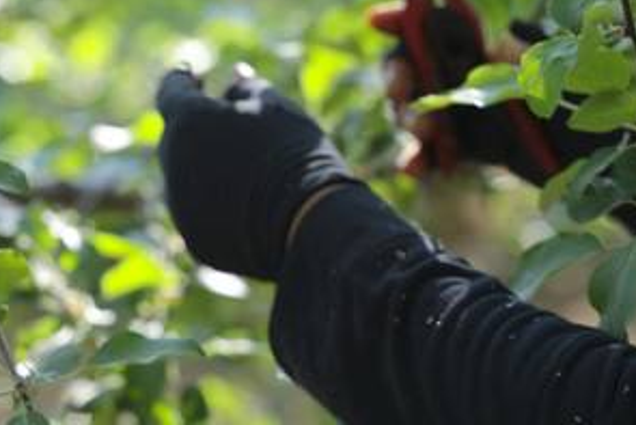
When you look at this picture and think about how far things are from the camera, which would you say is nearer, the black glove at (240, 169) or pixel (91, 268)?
the black glove at (240, 169)
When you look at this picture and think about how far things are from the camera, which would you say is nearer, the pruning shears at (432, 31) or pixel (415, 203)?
the pruning shears at (432, 31)
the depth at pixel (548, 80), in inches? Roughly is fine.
Around 26 inches.
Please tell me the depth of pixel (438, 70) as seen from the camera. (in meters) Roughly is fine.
It's roughly 0.92 meters from the lens.
